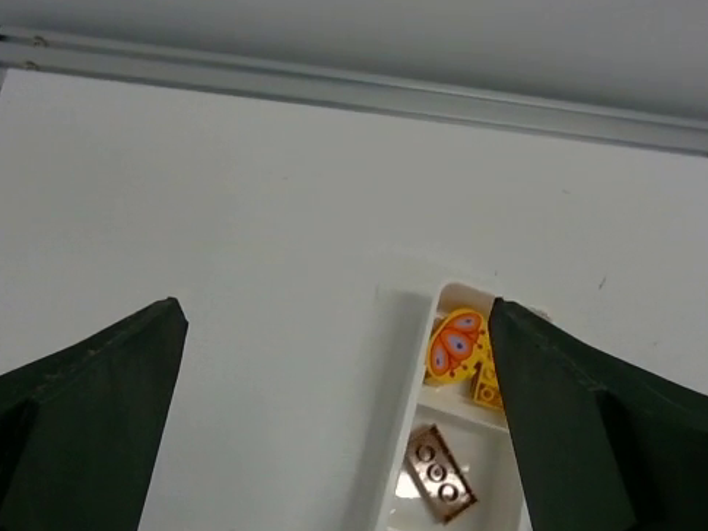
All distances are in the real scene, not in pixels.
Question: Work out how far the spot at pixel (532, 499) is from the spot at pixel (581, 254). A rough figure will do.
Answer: Somewhere around 44 cm.

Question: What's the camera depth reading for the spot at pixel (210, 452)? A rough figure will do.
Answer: It's 42 cm away.

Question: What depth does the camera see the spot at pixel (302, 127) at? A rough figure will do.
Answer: Approximately 52 cm.

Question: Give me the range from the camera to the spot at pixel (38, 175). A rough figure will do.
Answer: I'd say 47 cm.

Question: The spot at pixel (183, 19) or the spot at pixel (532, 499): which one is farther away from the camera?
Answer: I'd go with the spot at pixel (183, 19).

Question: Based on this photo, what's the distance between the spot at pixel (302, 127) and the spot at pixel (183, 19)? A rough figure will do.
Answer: Somewhere around 14 cm.

